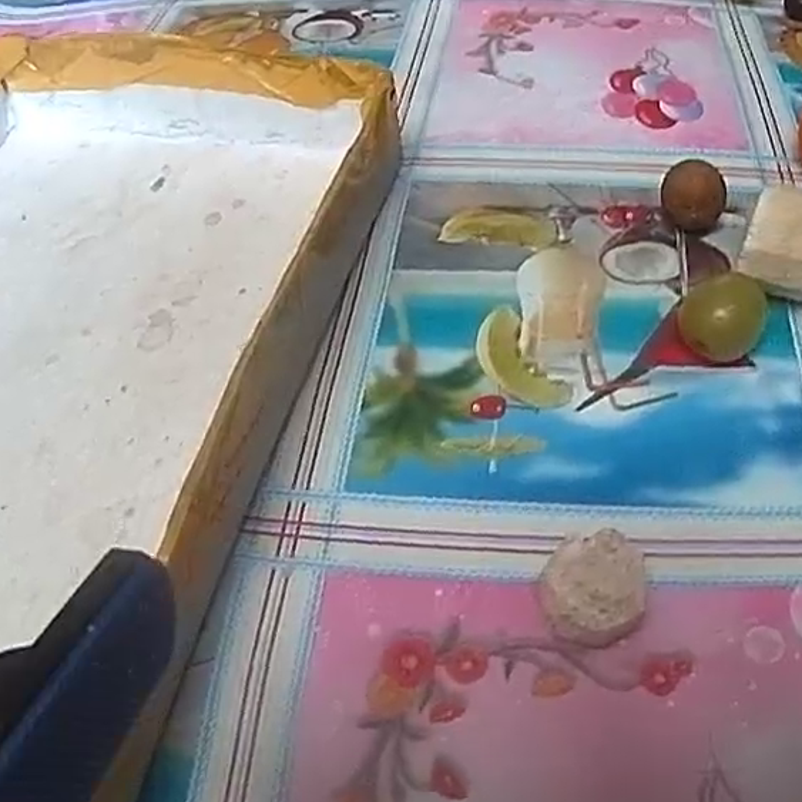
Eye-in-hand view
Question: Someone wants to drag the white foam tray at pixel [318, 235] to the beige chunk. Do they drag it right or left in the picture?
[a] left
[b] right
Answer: b

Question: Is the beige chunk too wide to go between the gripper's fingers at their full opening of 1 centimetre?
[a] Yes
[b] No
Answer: a

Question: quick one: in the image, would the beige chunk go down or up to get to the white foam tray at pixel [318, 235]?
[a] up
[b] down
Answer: a

